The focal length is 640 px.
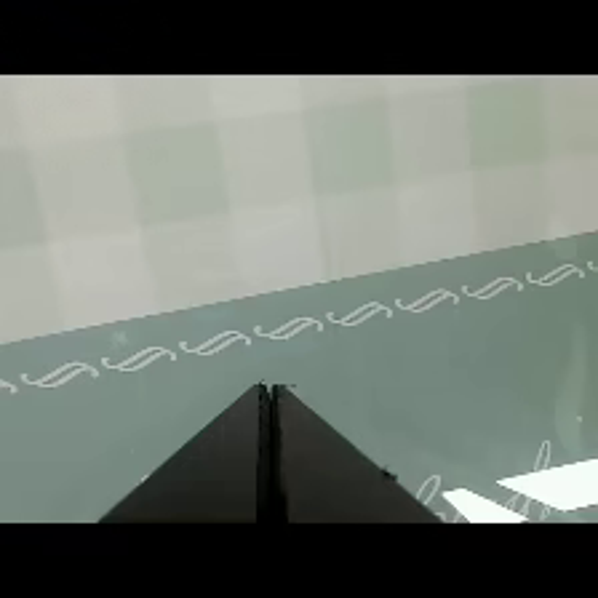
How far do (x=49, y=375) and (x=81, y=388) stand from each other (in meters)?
0.015

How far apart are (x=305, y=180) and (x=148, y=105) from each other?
0.076m

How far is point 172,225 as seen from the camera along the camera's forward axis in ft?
0.932

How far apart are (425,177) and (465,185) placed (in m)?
0.022

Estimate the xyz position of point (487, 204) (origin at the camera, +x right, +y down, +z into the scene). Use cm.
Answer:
(10.3, -5.2, 31.7)

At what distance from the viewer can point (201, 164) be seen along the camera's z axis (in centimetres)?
28.2

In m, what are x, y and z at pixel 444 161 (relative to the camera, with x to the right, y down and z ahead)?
(0.080, -0.071, 0.308)

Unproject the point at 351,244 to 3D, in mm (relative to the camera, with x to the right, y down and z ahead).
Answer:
(34, -31, 305)

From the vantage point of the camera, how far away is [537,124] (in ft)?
1.033

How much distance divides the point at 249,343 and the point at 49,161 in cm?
11.8

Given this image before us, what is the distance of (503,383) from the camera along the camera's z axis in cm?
33.6

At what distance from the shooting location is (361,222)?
0.997ft

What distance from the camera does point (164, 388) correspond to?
296 millimetres

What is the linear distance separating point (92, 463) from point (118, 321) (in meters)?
0.067

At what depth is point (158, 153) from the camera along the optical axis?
277 millimetres

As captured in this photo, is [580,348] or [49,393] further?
[580,348]

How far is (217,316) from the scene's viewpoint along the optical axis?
11.67 inches

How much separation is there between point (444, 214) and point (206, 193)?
116 millimetres

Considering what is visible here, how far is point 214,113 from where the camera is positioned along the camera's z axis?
27.9 cm

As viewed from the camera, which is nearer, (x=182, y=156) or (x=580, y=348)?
(x=182, y=156)
